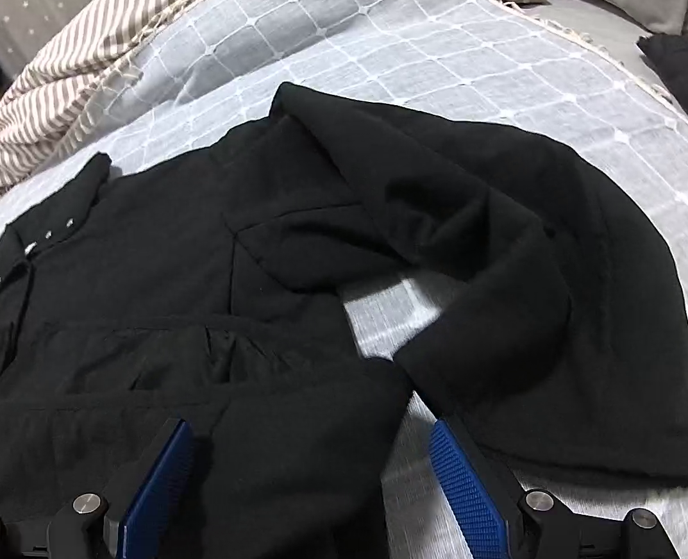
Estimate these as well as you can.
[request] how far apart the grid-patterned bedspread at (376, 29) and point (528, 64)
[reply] 23.5 cm
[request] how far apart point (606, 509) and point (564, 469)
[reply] 3.1 cm
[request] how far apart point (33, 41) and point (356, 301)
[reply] 236.3 cm
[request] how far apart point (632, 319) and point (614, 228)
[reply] 4.1 cm
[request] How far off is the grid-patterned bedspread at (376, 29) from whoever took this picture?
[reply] 45.9 cm
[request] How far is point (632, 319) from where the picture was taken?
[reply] 12.6 cm
